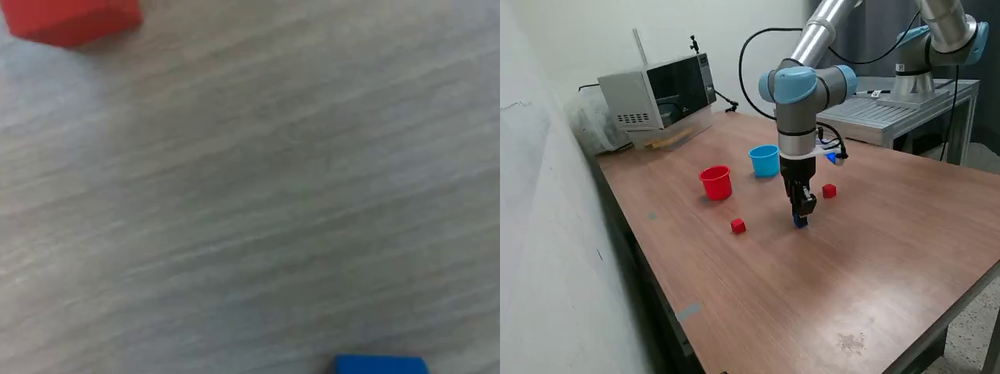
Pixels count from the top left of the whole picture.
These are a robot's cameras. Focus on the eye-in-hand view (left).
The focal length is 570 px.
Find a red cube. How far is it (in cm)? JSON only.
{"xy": [70, 19], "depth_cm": 13.2}
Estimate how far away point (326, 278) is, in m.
0.168
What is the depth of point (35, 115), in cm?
16.3
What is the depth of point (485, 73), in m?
0.152
